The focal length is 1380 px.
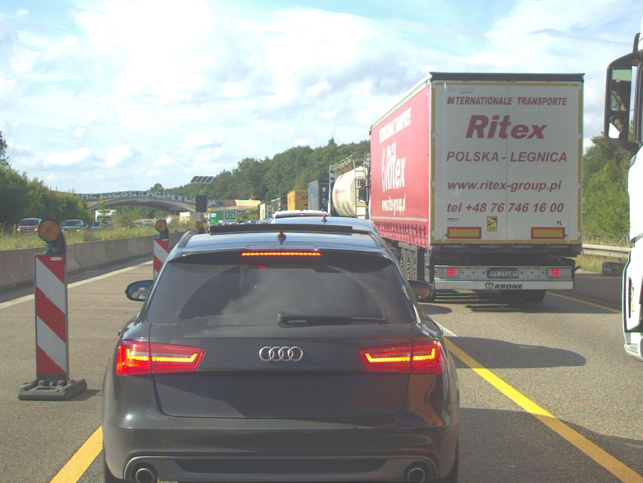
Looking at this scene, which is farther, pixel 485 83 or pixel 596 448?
pixel 485 83

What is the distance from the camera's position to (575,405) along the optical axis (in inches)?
450

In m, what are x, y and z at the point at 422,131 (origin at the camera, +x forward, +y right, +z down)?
(25.92, 1.91, -2.04)

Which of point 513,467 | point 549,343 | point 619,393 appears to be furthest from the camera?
point 549,343

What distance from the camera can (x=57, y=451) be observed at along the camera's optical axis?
9.03 meters

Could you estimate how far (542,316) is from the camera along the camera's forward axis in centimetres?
2184

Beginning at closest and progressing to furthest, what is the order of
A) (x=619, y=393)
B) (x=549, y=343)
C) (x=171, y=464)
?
1. (x=171, y=464)
2. (x=619, y=393)
3. (x=549, y=343)

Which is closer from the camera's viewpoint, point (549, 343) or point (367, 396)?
point (367, 396)

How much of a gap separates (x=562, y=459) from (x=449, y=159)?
13.8 m

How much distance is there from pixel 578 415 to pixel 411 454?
471 cm

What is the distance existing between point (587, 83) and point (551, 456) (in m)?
14.5

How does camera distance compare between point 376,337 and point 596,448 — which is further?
point 596,448

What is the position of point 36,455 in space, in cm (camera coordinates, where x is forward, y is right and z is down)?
(891, -185, 138)

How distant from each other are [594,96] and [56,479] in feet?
53.2

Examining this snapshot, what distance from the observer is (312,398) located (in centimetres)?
636

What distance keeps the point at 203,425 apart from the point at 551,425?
15.0 ft

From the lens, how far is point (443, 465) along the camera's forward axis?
6.42m

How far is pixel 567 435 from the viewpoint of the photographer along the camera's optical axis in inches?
389

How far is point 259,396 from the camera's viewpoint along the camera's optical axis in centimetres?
646

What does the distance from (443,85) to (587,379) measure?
10.1m

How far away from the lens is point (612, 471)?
845cm

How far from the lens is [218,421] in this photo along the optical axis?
6420 mm

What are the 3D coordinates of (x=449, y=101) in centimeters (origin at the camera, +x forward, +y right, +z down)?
(2234, 208, -225)
